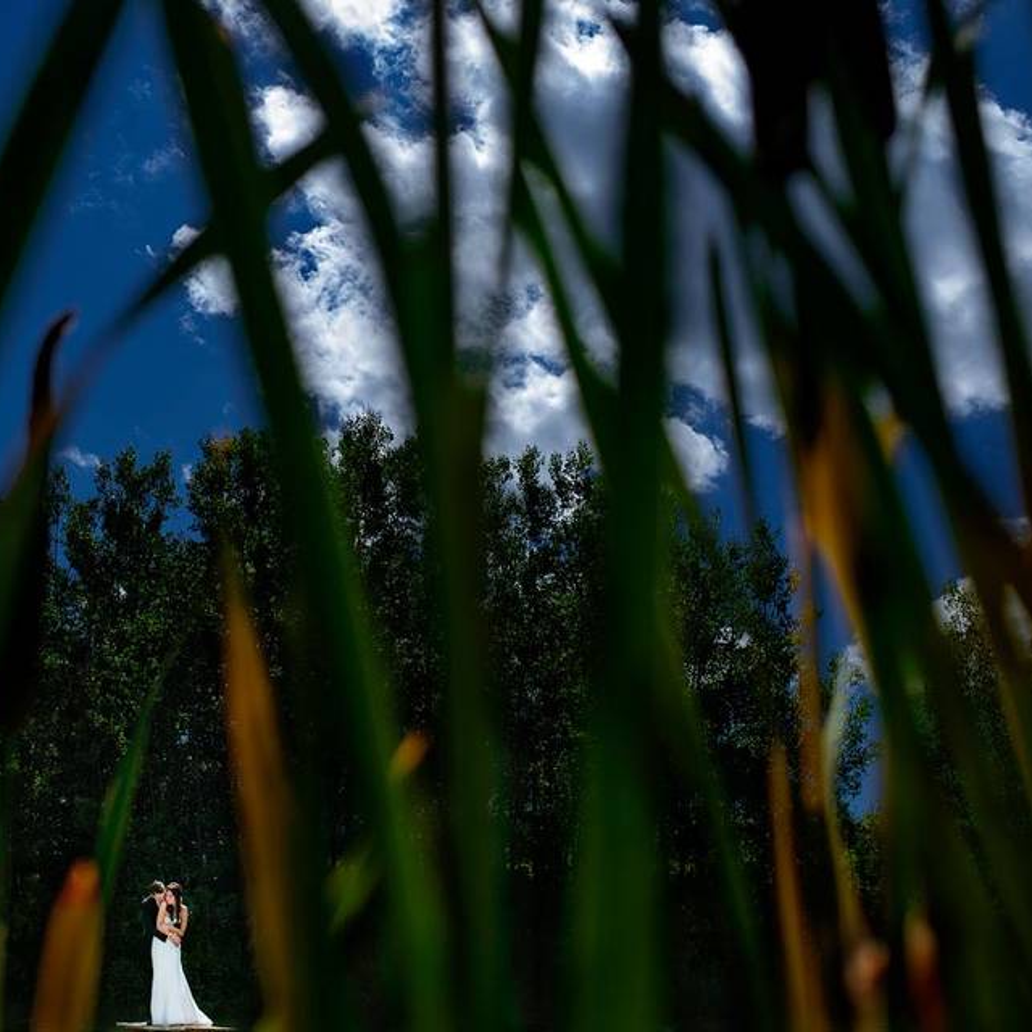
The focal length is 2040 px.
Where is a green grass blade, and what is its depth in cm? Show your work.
Pixel: (731, 382)
Edges: (715, 247), (750, 524)
Span in pixels = √((750 - 715)² + (524 - 247)²) = 279 px
Physical span ≈ 14.2 cm
Depth = focal length · physical span / span in pixels = 2040 · 14.2 / 279 = 103.8 cm
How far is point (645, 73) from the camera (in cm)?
82.5
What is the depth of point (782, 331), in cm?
99.6
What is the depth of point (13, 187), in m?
0.764
